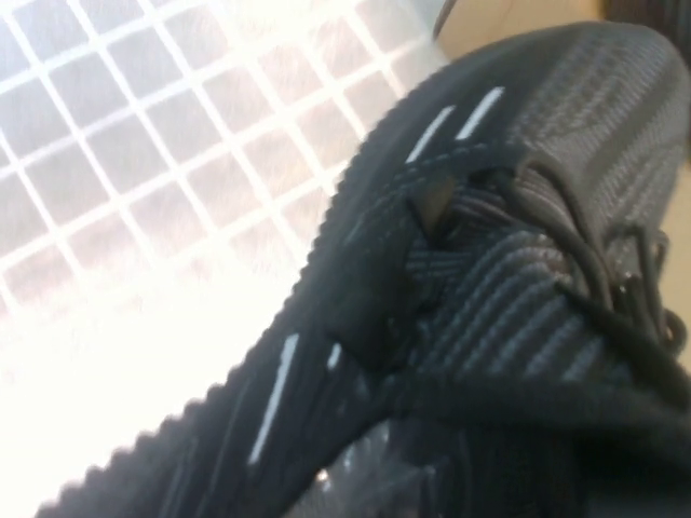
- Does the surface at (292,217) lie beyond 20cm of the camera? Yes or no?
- yes
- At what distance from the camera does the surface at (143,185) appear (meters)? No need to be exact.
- roughly 0.40m
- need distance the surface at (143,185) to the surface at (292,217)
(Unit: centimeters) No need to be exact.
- roughly 9cm
